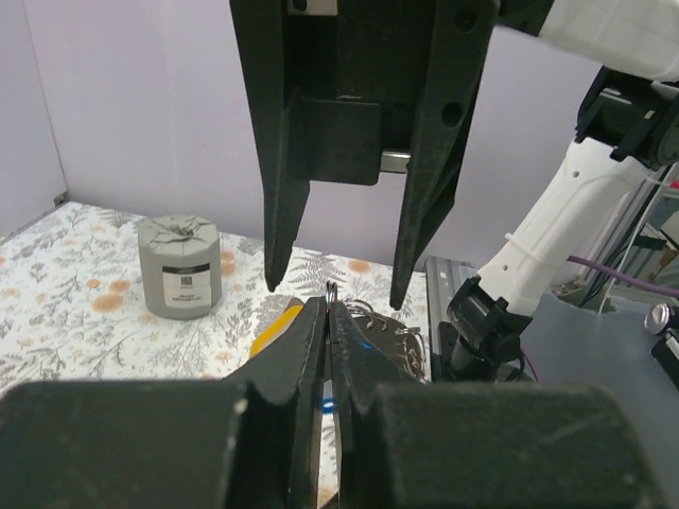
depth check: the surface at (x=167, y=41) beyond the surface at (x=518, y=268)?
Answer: yep
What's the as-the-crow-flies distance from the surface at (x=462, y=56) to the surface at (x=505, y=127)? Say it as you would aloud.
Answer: fifty-nine centimetres
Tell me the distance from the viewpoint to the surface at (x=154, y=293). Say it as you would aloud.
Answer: fifty-seven centimetres
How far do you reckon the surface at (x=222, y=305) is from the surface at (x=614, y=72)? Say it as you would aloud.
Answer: fifty-five centimetres
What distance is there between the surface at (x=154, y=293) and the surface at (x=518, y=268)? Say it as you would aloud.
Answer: forty-six centimetres
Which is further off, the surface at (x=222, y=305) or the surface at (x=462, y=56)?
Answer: the surface at (x=222, y=305)
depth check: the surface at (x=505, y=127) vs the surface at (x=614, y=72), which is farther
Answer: the surface at (x=505, y=127)
